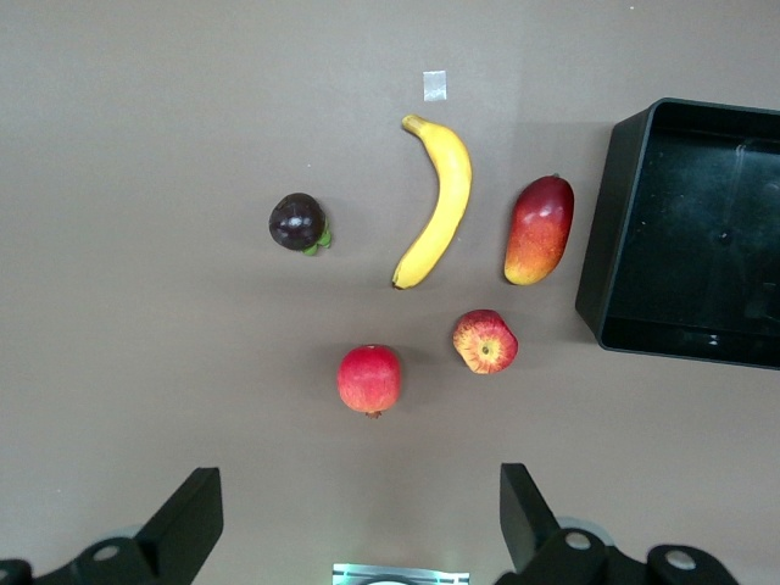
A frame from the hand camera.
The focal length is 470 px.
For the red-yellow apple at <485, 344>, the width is 5.9 centimeters.
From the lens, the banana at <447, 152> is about 49.4 centimeters away.
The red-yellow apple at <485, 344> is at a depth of 51.6 centimeters.
